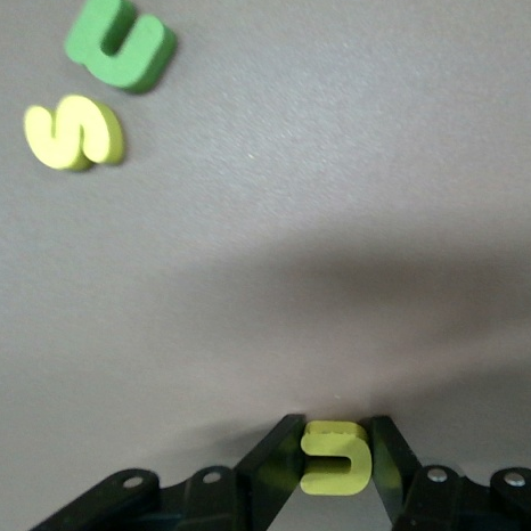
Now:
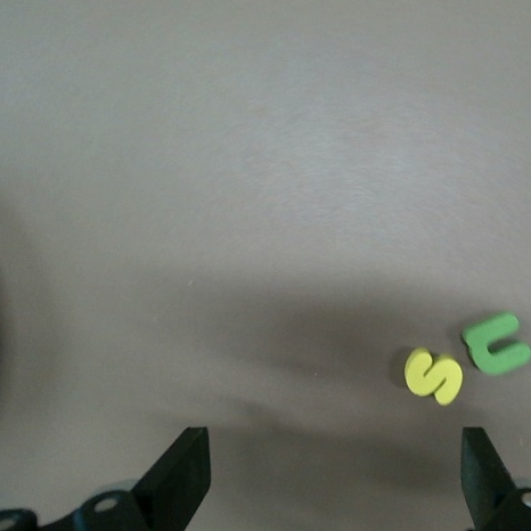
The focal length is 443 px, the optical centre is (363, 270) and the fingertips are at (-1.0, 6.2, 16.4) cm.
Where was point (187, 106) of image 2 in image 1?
out of view
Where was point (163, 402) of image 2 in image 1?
out of view
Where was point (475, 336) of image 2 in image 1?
[78, 43]
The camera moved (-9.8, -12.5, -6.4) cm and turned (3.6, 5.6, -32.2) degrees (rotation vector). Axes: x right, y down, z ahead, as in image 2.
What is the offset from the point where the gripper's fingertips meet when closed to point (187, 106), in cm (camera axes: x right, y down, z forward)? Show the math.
Match in image 1: out of view, so can't triangulate
Depth ≈ 18.8 cm
Right of the camera = (x - centre x) × depth / focal length = (187 - 363) × 18.8 / 443 = -7.5 cm
Down from the camera = (y - centre y) × depth / focal length = (106 - 270) × 18.8 / 443 = -7.0 cm
From the fingertips = (right, down, depth) - fingertips = (-7.5, -7.0, 18.8) - (-1.0, 6.2, 16.4) = (-6.5, -13.2, 2.4) cm
If I closed now, would that point be between the fingertips? no
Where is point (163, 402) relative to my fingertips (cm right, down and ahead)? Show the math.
Match in image 1: out of view, so can't triangulate
Depth ≈ 19.8 cm
Right of the camera = (x - centre x) × depth / focal length = (163 - 363) × 19.8 / 443 = -8.9 cm
Down from the camera = (y - centre y) × depth / focal length = (402 - 270) × 19.8 / 443 = 5.9 cm
From the fingertips = (right, down, depth) - fingertips = (-8.9, 5.9, 19.8) - (-1.0, 6.2, 16.4) = (-7.9, -0.3, 3.4) cm
If I closed now, would that point be between the fingertips? no
